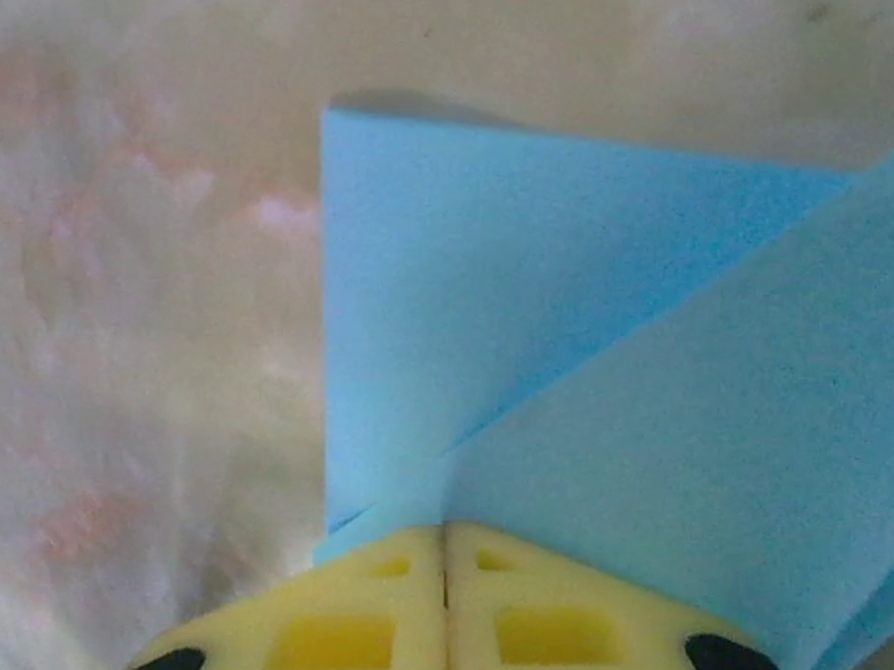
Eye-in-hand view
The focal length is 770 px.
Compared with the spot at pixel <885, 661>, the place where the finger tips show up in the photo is higher.
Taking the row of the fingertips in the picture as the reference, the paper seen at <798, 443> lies above it.
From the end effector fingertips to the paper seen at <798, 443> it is 4.6 centimeters.
